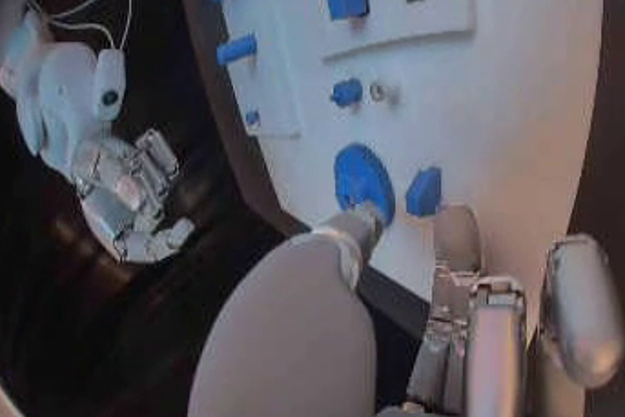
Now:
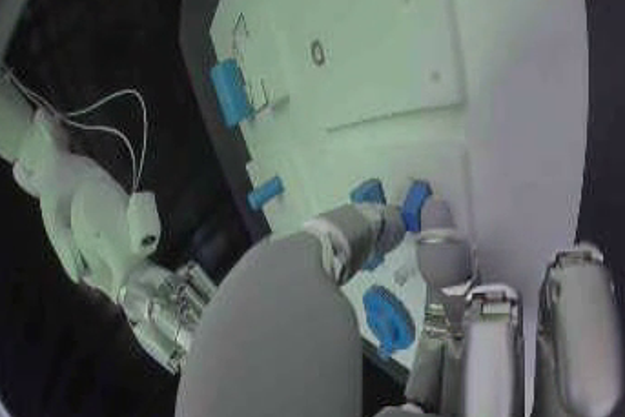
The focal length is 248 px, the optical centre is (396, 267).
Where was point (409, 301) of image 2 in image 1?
[388, 152]
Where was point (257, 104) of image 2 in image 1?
out of view
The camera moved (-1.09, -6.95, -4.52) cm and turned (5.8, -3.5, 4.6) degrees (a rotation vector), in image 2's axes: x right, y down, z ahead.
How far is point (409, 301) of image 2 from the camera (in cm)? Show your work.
Same point in image 1: (388, 152)
Lens distortion: too large to triangulate
Depth ≈ 21.3 cm
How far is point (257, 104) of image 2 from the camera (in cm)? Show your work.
Same point in image 1: out of view, so can't triangulate
Depth ≈ 18.1 cm
